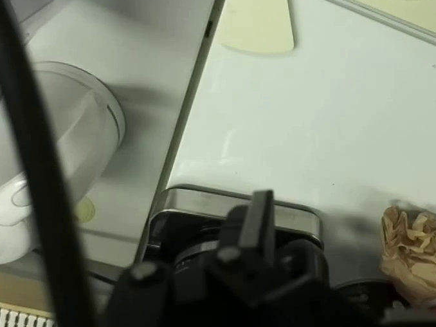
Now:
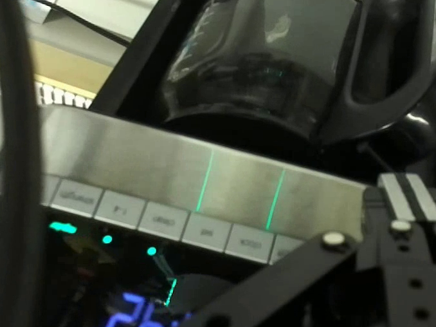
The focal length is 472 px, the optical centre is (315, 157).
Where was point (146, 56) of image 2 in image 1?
hidden
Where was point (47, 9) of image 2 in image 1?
hidden
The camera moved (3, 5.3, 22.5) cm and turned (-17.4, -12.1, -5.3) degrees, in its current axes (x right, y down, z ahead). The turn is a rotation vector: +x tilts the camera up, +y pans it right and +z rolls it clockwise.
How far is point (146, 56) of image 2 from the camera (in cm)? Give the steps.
Same point in image 1: hidden, so can't triangulate
Depth by eye: about 30.9 cm
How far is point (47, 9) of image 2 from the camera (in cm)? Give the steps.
Same point in image 1: hidden, so can't triangulate
Depth by eye: about 67.7 cm
